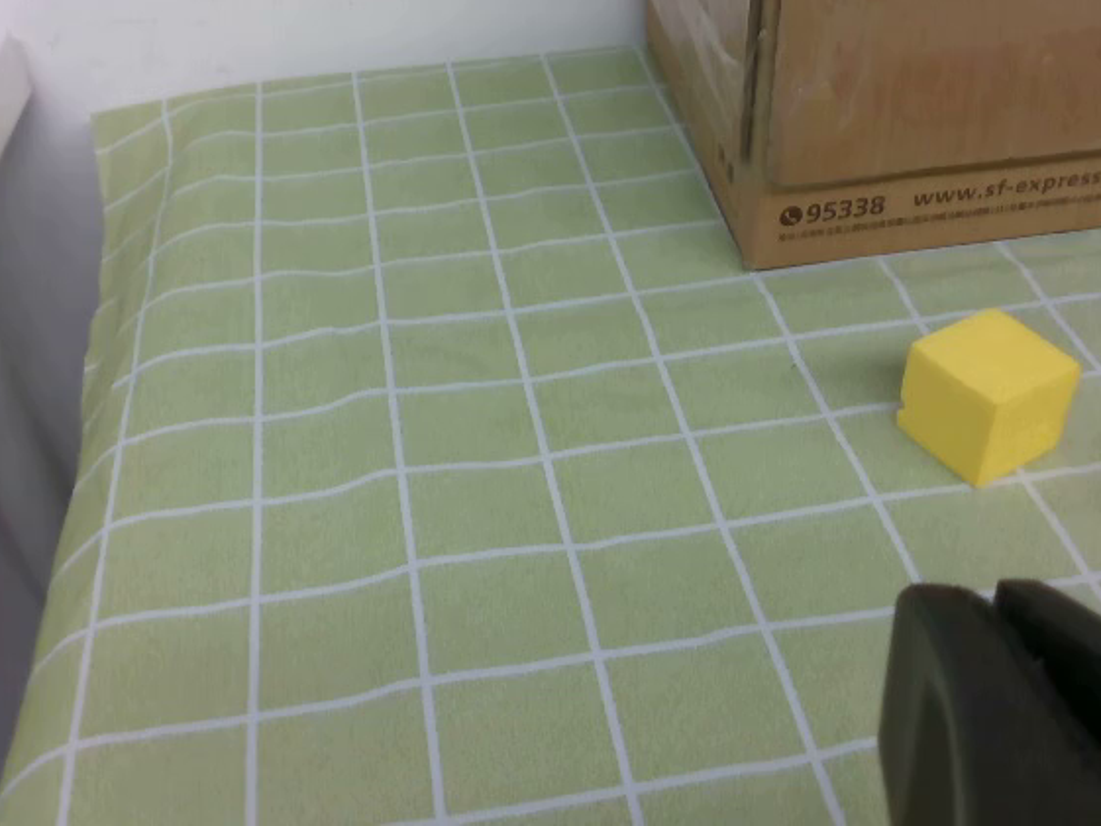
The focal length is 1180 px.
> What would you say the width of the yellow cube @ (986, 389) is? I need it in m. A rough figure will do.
0.06
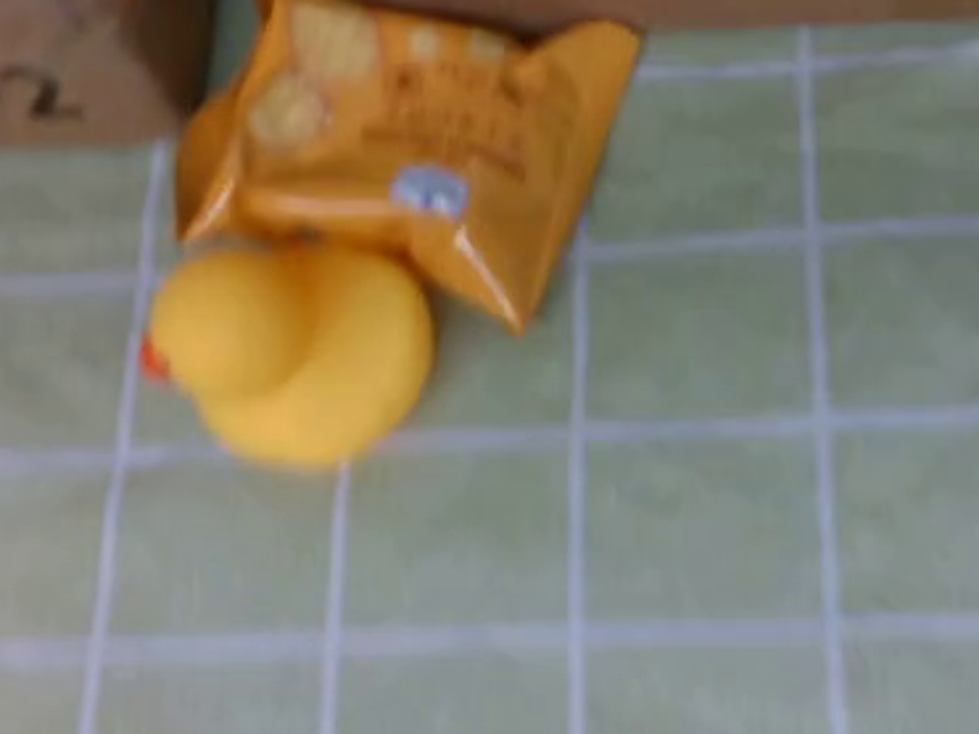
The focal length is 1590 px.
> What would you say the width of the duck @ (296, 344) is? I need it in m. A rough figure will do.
0.06
